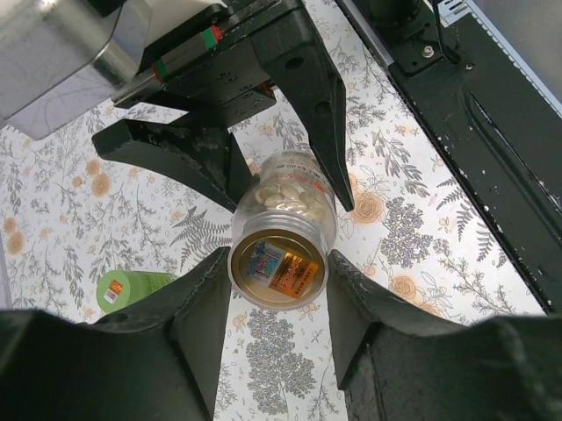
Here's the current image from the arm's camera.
(1) What's nearer the camera in this picture, the surface at (225, 36) or the surface at (419, 141)? Reply in plain English.
Solution: For the surface at (225, 36) versus the surface at (419, 141), closer to the camera is the surface at (225, 36).
(2) Under 200 mm from the camera, the surface at (305, 71)?
Solution: Yes
(3) How far is the surface at (161, 290) from me, looking through this camera in millimeters? Reply in plain English.
Solution: In this image, the depth of the surface at (161, 290) is roughly 96 mm.
(4) So how far away from us is the surface at (318, 191) in this picture in millimeters? Reply in plain English.
Solution: Measured from the camera, the surface at (318, 191) is 160 mm away.
(5) What's the 3D distance the surface at (305, 71) to the surface at (419, 141) in millimeters? Reply in plain English.
Solution: distance from the surface at (305, 71) to the surface at (419, 141) is roughly 340 mm
(6) Check which of the surface at (301, 227) and the surface at (463, 228) is farther from the camera. Reply in plain English.
Solution: Of the surface at (301, 227) and the surface at (463, 228), the one sitting further away is the surface at (463, 228).
(7) Judging from the image, how far is the surface at (463, 228) from the surface at (301, 227) in millimeters? Reply in plain English.
Solution: A straight line from the surface at (463, 228) to the surface at (301, 227) would be 327 mm long.
